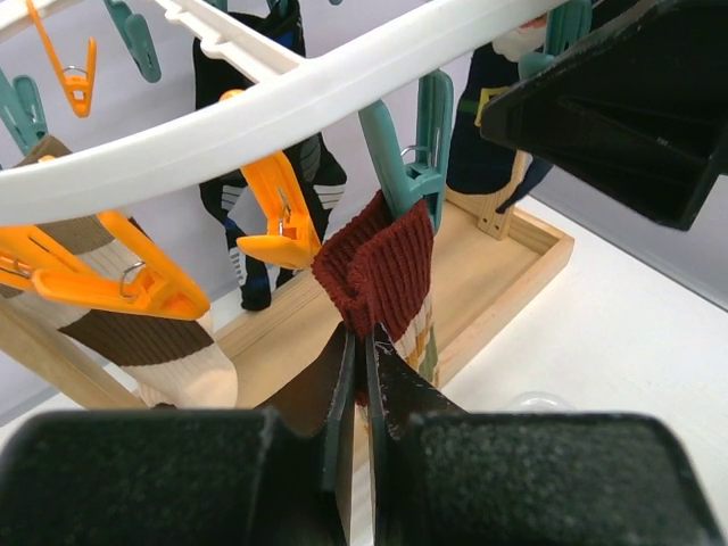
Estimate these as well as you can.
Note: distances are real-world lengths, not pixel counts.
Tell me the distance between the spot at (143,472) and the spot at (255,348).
0.586 meters.
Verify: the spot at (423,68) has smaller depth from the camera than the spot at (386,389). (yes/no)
No.
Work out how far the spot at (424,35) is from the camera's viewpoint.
0.105 meters.
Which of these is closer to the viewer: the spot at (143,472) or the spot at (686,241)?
The spot at (143,472).
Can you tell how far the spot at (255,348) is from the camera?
0.603 meters.
